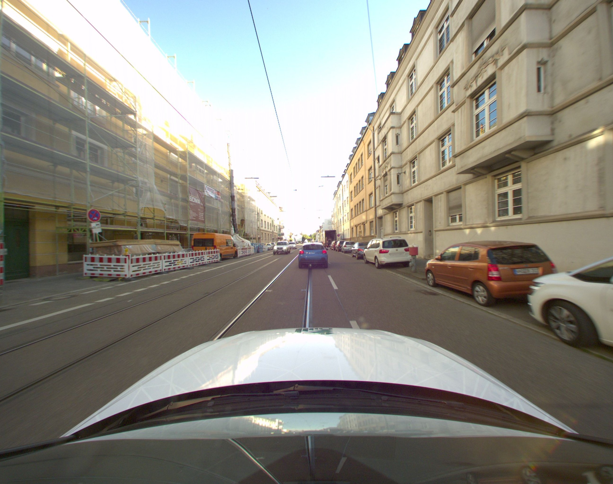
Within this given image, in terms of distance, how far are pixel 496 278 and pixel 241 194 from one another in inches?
1367

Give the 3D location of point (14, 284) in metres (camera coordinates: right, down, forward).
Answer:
(-11.30, 1.64, 8.75)

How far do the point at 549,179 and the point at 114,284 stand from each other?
16380 mm

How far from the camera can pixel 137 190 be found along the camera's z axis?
45.7 ft

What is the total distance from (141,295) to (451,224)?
47.4 ft

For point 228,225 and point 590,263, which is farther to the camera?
point 228,225

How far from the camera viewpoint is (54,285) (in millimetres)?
8763

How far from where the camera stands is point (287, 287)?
25.5 feet

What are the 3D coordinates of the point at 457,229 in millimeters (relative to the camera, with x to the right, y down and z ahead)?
(7654, -576, 12007)

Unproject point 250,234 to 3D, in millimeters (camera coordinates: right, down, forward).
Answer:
(-10370, -1132, 39383)

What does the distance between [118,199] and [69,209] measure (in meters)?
3.13

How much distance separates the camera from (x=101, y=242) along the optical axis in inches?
557

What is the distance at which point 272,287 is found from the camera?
7917 mm

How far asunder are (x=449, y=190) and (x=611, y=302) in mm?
10920

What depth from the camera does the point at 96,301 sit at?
651cm

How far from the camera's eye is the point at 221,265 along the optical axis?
53.0 ft

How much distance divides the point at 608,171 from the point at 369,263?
11067mm

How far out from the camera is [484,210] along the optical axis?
10.1 meters

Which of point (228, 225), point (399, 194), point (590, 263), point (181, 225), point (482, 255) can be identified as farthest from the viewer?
point (228, 225)

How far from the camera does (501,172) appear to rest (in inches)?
364

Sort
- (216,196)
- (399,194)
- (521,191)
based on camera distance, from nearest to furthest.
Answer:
(521,191)
(399,194)
(216,196)

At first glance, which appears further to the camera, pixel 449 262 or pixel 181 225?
pixel 181 225

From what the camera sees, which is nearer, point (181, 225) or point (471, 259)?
point (471, 259)
